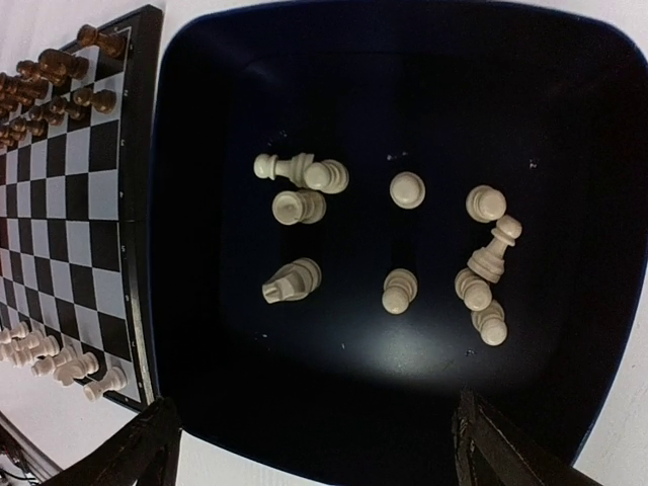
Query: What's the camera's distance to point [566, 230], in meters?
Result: 0.130 m.
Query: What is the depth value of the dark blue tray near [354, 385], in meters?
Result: 0.172 m.
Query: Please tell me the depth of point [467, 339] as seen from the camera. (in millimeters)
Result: 151 mm.
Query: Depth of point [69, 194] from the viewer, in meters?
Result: 0.206 m.
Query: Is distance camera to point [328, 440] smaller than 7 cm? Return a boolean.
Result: False
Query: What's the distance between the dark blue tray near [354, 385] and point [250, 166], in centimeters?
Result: 12.6 cm.
